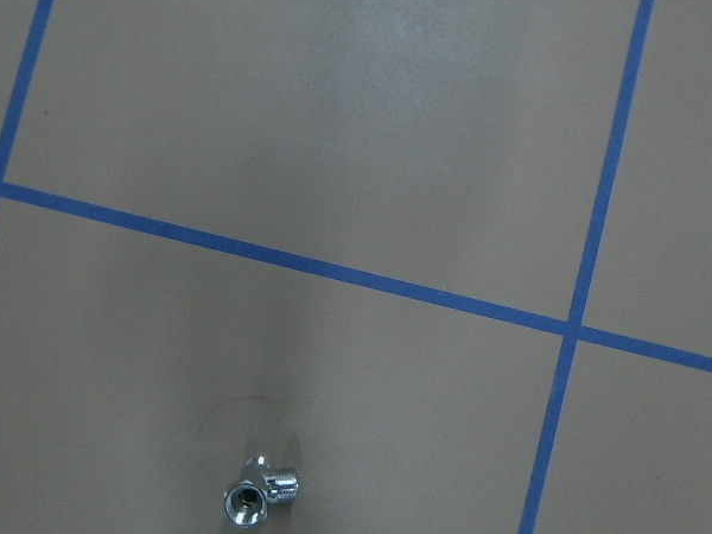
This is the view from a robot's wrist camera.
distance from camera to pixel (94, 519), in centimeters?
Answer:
Pixel (94, 519) sits about 35.9 cm away.
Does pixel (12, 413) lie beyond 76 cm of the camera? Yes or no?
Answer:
No
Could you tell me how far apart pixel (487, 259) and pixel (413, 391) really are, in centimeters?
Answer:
About 10.4 cm.
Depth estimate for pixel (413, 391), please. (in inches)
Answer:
It's about 14.7 in away.
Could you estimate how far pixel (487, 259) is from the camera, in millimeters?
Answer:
The depth is 381 mm.
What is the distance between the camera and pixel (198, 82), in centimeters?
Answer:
I'd estimate 37.7 cm.
